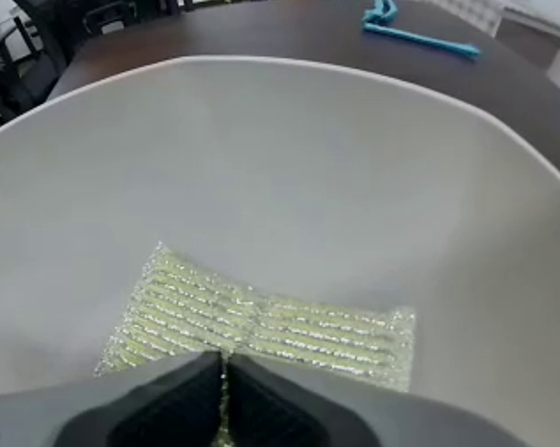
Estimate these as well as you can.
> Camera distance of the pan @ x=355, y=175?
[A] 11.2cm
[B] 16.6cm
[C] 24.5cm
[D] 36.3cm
A
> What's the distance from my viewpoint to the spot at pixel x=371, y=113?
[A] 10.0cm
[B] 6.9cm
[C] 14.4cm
A
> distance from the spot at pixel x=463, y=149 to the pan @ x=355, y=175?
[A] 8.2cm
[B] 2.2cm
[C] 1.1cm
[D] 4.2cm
D
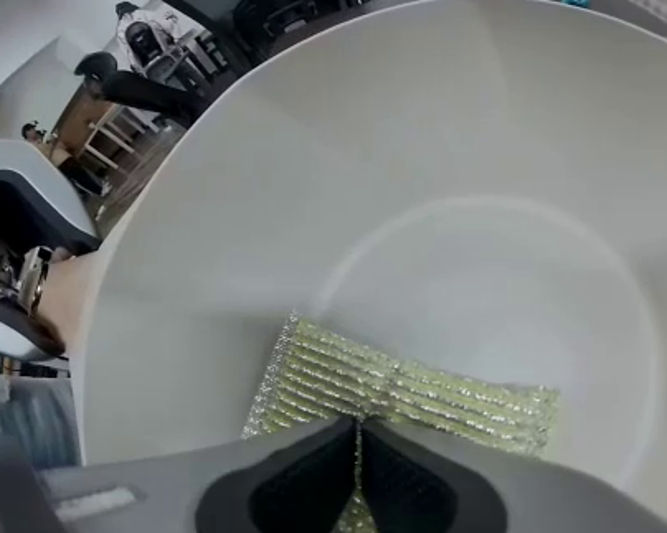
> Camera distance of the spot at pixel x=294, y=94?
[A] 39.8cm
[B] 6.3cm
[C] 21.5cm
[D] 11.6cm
D
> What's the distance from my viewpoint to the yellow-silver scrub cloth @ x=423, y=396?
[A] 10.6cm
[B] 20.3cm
A
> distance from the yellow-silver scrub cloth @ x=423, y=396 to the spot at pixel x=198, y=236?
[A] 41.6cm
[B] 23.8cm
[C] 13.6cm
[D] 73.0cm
C
